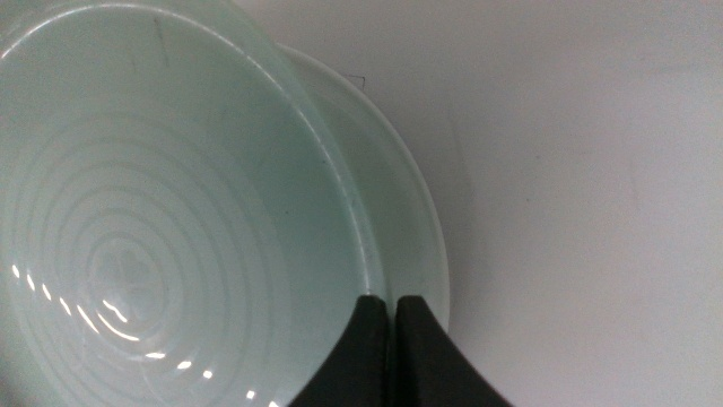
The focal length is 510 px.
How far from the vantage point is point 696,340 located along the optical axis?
17.5 centimetres

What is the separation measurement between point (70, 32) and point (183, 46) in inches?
1.24

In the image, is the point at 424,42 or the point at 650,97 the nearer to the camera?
the point at 650,97

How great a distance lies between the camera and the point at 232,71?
0.406 feet

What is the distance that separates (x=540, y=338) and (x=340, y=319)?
9.7 cm

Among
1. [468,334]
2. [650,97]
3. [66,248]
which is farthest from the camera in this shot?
[468,334]

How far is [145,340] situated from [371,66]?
12.9 centimetres

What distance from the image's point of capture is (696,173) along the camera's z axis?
0.173 meters

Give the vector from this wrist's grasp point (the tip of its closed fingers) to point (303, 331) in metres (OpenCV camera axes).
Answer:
(-0.020, 0.000, 0.012)

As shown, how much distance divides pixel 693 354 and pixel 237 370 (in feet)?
0.502

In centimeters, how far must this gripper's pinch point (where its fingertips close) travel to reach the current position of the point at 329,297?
1.9

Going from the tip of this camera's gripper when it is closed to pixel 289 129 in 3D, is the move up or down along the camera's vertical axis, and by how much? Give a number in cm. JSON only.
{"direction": "up", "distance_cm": 5.1}

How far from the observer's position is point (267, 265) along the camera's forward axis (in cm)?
13.0

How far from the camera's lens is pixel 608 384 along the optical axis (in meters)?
0.184

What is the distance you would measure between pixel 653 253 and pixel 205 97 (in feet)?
0.512

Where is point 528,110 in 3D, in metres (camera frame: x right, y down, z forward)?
(0.064, -0.035, 0.188)

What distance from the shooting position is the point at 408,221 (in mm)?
198

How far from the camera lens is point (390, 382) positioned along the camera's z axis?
0.112m

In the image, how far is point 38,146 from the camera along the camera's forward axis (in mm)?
139

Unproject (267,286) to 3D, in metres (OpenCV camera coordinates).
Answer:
(-0.022, 0.021, 0.131)

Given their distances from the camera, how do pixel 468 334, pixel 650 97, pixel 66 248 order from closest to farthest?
1. pixel 66 248
2. pixel 650 97
3. pixel 468 334

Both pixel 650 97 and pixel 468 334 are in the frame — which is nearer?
pixel 650 97

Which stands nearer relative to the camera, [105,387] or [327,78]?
[105,387]

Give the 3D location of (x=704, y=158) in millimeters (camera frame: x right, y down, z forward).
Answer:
(118, -16, 172)

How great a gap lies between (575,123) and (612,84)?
0.018 m

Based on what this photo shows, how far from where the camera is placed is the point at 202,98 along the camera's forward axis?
0.414 ft

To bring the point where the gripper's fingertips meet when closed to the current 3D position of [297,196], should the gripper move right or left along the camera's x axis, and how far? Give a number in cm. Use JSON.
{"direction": "left", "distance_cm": 2.1}
